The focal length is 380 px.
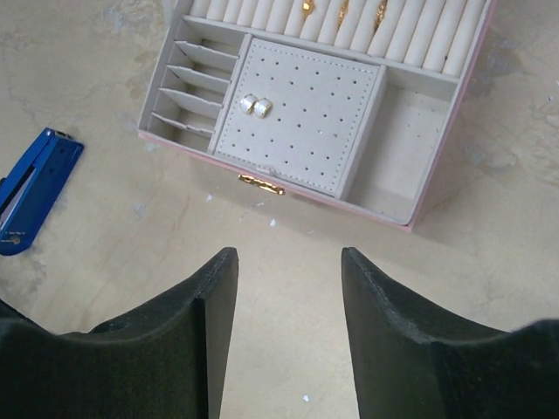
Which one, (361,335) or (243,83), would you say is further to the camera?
(243,83)

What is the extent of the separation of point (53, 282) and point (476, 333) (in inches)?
18.96

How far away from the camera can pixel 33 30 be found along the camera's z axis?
0.46m

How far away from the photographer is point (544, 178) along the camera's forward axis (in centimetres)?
29.1

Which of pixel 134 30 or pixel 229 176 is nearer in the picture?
pixel 229 176

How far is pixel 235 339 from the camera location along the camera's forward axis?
1.208ft

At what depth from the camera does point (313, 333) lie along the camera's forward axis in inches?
13.58

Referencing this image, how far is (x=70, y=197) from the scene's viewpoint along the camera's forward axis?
0.44m

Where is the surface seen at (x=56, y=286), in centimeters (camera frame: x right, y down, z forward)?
(-25.6, 8.9, 43.9)

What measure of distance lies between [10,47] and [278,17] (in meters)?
0.38

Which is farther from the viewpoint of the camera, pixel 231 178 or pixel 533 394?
pixel 231 178

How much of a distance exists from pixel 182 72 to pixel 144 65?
131 millimetres

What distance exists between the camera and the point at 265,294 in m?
0.36

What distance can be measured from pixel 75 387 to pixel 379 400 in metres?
0.06

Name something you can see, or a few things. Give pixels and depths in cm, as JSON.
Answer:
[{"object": "tabletop", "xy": [544, 262], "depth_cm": 28.9}]

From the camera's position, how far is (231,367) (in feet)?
1.21

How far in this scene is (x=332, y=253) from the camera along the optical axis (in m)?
0.34

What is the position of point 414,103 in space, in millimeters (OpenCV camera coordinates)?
(102, -80, 283)
